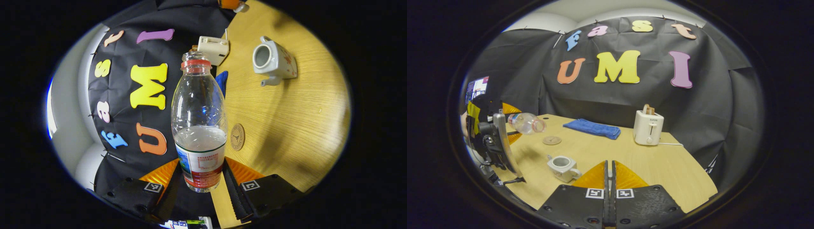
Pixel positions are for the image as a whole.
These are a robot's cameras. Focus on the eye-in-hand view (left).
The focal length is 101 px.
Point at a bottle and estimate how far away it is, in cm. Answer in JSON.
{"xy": [199, 127], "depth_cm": 8.9}
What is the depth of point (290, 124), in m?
0.118
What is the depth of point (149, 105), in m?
0.639
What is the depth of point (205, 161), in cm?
9.3
